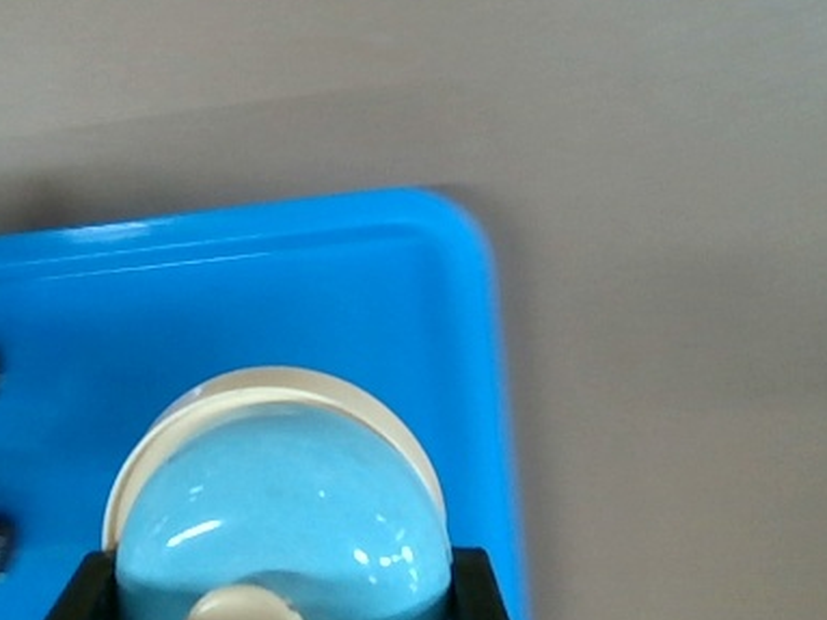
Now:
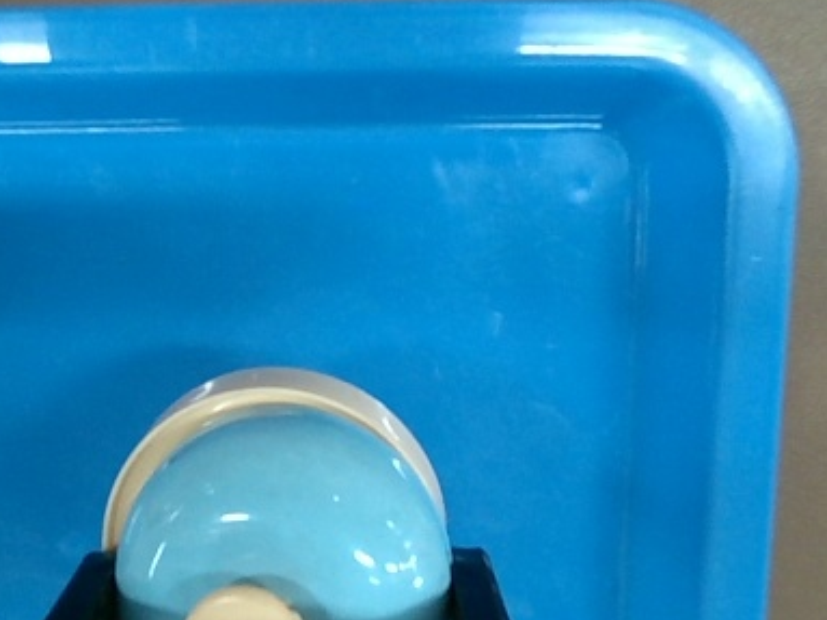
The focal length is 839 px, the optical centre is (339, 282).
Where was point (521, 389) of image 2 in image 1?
[391, 391]
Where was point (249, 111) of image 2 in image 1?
[228, 258]
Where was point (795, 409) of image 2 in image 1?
[547, 392]
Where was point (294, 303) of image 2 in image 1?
[266, 352]
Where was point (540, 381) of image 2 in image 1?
[401, 386]
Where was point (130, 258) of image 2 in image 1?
[178, 334]
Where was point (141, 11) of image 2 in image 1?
[166, 226]
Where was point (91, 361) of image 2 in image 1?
[164, 390]
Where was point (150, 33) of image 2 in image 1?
[171, 236]
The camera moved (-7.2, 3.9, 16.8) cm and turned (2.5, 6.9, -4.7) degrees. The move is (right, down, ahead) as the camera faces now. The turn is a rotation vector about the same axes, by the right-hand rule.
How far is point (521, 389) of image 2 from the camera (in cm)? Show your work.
Same point in image 1: (391, 391)
Lens distortion: small
With the camera's turn undone = (391, 391) rotated by (-2.5, -6.9, 4.7) degrees = (279, 428)
Disparity in x = 279 - 521 = -242 px
Pixels from centre = 279 - 339 = -60 px
Depth = (focal length * move right - pixels from centre * move ahead) / disparity = (839 * (-7.2) - (-60) * 16.8) / (-242) = (-6040.8 - (-1008)) / (-242) = -5032.8 / (-242) = 20.8 cm
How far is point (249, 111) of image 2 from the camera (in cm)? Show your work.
Same point in image 1: (228, 258)
Lens distortion: small
With the camera's turn undone = (228, 258) rotated by (-2.5, -6.9, 4.7) degrees = (124, 281)
Disparity in y = 281 - 111 = 170 px
Pixels from centre = 281 - 282 = -1 px
Depth = (focal length * move down - pixels from centre * move ahead) / disparity = (839 * 3.9 - (-1) * 16.8) / 170 = (3272.1 - (-16.8)) / 170 = 3288.9 / 170 = 19.3 cm
